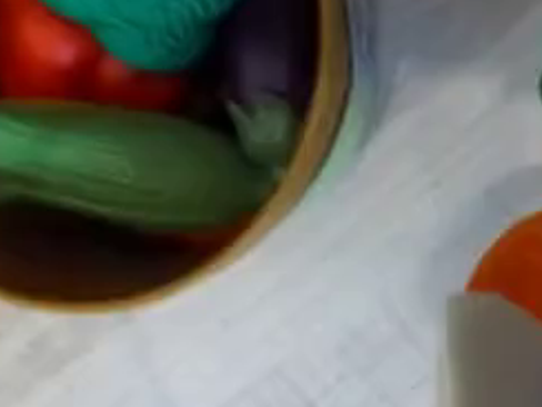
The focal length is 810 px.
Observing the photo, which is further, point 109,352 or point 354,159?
point 109,352

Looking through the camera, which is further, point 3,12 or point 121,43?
point 3,12

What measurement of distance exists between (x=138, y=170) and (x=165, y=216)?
0.015 m

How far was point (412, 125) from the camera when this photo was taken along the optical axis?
0.276 m

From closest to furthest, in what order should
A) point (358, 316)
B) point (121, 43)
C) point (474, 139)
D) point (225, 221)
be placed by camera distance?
point (121, 43)
point (225, 221)
point (474, 139)
point (358, 316)

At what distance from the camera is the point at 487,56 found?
0.263 metres

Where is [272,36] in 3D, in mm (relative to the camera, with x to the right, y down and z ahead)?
(1, -46, 225)

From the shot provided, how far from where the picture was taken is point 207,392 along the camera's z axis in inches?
12.49

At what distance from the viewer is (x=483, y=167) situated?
0.269 meters

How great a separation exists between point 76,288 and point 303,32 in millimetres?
91

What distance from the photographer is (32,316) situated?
0.340 metres

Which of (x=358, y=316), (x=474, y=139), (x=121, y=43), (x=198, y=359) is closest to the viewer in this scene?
(x=121, y=43)

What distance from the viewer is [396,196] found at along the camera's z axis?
0.923 feet

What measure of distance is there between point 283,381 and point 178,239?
0.077 m

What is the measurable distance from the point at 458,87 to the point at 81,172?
0.123 m

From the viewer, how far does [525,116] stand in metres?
0.262

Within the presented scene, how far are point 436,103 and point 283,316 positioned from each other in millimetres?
97

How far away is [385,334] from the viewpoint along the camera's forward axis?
290 mm

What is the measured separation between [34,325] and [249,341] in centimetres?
8.9

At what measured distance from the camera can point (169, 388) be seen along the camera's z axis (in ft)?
1.059

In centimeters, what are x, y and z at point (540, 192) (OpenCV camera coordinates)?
(9.1, -0.4, 26.3)

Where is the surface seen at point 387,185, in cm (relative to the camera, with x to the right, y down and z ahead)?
(4.1, -0.6, 28.2)

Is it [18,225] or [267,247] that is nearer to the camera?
[18,225]
